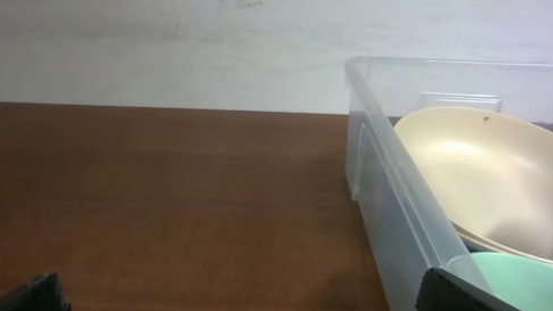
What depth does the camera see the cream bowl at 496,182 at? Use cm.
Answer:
40.1cm.
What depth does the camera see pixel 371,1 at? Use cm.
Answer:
54.1cm.
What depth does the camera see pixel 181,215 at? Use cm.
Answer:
37.4cm.
